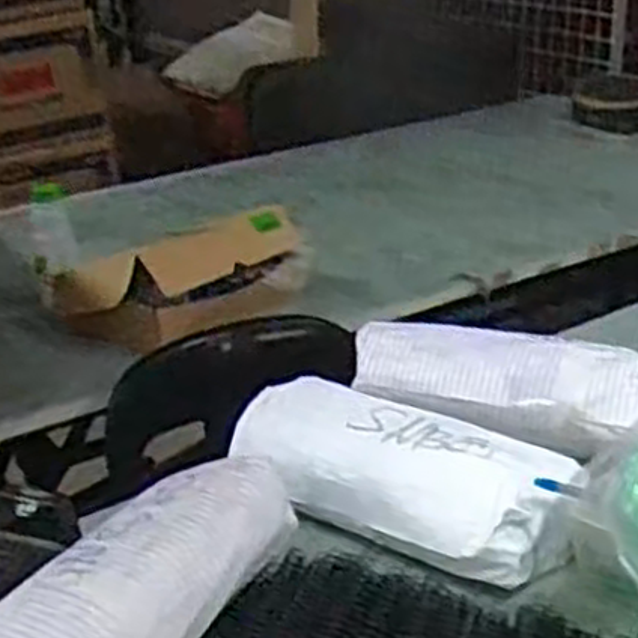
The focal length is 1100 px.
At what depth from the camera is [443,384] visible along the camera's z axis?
98.0cm

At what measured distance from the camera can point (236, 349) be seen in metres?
1.504

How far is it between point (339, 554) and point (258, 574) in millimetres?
63

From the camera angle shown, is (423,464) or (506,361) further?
(506,361)

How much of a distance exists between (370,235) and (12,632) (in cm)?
161.6

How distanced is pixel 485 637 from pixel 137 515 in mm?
249

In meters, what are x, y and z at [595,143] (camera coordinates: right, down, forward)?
(0.710, -0.449, 2.855)

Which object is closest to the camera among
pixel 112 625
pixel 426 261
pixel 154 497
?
pixel 112 625

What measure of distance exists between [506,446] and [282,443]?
19.7 cm

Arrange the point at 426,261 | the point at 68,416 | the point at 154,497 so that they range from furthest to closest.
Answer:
the point at 426,261
the point at 68,416
the point at 154,497

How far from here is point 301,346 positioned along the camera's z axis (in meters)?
1.566

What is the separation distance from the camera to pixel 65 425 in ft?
5.590

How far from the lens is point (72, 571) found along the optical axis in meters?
0.702

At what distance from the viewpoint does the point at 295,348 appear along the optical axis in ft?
5.123

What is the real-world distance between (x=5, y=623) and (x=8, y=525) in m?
0.157

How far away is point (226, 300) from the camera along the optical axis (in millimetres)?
1688

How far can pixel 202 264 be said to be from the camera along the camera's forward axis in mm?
1656

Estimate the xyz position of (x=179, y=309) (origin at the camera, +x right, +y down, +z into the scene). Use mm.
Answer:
(-209, -14, 1671)

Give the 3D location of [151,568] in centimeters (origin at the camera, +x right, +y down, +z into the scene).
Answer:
(-10.8, 16.0, 70.3)

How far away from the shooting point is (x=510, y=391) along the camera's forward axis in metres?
0.940

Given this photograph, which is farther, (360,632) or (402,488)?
(402,488)

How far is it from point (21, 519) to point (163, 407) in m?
0.668

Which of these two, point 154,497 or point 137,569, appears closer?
point 137,569
